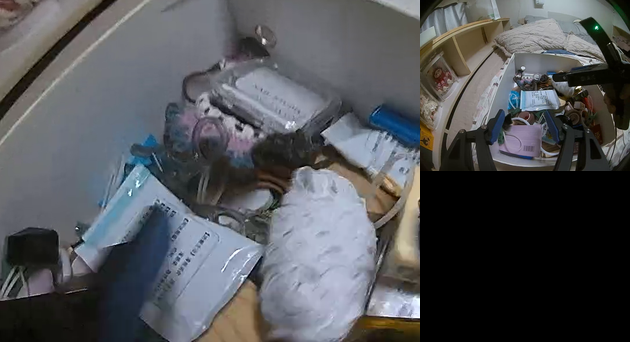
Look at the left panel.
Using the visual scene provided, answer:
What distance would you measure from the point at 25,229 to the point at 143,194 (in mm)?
89

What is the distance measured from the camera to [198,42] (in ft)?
0.812

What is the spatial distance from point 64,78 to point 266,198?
135mm

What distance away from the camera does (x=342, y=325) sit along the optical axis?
11.8 centimetres

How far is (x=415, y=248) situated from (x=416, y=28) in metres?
0.106

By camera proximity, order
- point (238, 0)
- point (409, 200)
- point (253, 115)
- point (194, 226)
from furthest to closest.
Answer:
point (238, 0), point (253, 115), point (194, 226), point (409, 200)

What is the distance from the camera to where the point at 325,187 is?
0.148 metres

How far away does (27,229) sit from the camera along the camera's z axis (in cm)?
21.4

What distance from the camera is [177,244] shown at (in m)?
0.179

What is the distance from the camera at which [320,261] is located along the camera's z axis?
128mm

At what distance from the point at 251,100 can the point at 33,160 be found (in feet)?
0.458

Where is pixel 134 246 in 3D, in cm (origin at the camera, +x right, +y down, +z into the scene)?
(-2.2, 2.2, 10.2)

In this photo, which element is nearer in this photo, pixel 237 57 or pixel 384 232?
pixel 384 232

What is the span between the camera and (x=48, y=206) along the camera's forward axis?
225mm

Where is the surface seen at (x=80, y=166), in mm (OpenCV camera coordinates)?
(-88, 0, 231)

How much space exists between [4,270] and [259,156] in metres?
0.192

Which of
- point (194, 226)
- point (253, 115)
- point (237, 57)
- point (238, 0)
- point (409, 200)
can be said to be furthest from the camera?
point (237, 57)

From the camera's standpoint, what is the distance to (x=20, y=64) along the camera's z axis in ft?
1.387

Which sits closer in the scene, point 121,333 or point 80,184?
point 121,333

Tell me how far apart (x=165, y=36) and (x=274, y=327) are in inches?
7.19

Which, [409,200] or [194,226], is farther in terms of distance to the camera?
[194,226]

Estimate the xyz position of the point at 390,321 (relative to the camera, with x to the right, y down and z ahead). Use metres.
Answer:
(0.069, 0.065, 0.126)

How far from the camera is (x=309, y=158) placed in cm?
18.6
